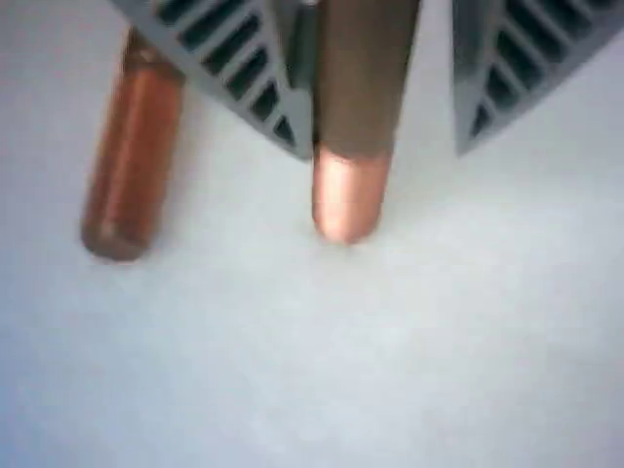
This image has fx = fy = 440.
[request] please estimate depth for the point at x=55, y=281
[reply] 158mm
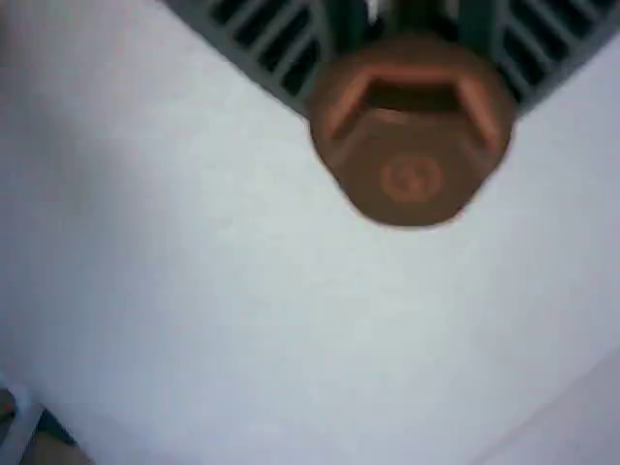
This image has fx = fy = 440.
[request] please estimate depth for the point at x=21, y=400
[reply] 304mm
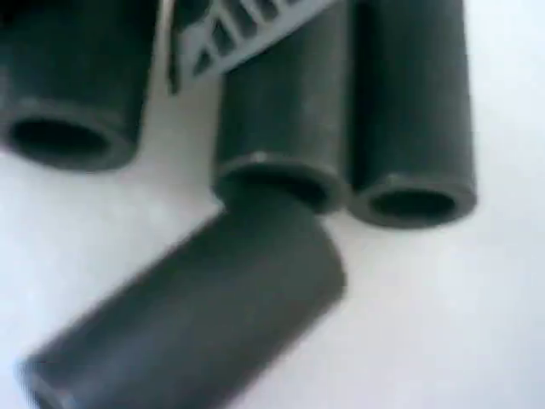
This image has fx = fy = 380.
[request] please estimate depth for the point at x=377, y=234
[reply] 138mm
